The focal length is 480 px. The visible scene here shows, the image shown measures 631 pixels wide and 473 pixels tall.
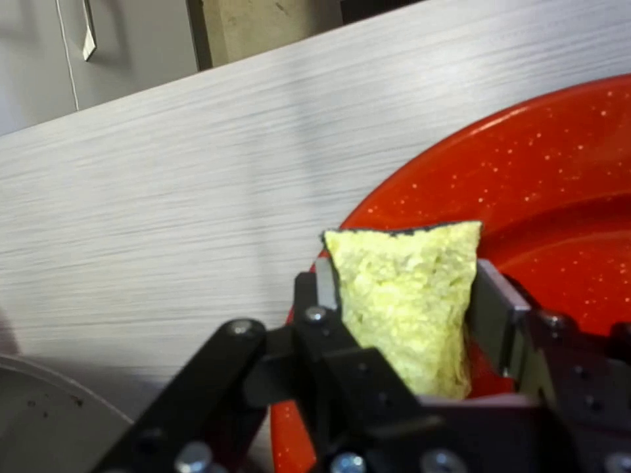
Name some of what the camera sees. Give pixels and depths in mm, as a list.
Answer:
- red plate [612,217]: 152 mm
- yellow-green sponge [405,308]: 152 mm

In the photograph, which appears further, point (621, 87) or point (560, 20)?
point (560, 20)

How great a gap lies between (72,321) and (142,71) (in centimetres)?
84.1

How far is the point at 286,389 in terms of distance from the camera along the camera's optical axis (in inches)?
4.71

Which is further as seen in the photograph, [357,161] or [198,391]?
[357,161]

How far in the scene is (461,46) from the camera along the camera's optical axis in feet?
0.566

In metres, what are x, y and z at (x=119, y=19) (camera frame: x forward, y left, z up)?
(0.931, 0.380, 0.421)

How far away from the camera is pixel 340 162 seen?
0.196 metres

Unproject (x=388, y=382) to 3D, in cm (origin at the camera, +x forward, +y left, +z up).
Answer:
(9.5, -1.4, -2.9)

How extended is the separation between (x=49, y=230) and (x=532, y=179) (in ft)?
0.796

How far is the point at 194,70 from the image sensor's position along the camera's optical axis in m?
1.158

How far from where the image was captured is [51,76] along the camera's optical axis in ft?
2.547

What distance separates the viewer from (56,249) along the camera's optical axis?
0.866 feet

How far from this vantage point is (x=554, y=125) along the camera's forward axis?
0.143 metres

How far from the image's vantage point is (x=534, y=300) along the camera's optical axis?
13.9 centimetres

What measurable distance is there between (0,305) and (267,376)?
0.814 feet

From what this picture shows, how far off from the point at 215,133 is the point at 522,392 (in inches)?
6.33

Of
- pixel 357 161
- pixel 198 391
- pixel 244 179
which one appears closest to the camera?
pixel 198 391
